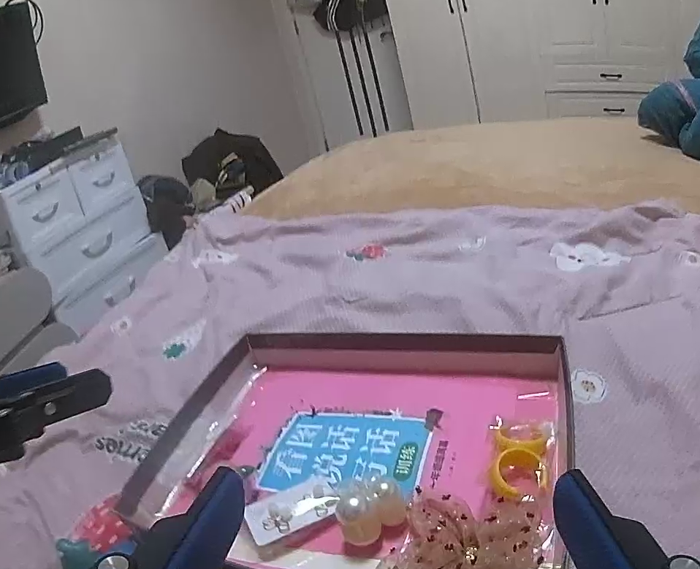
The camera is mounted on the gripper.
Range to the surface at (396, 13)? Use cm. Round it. 228 cm
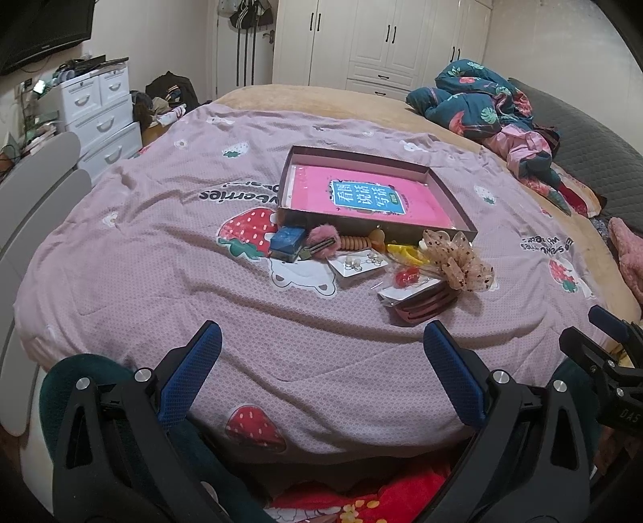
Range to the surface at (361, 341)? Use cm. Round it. 23 cm
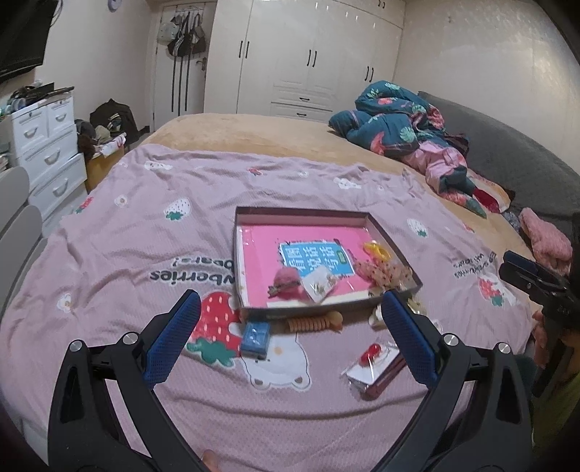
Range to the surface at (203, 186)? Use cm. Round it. 51 cm
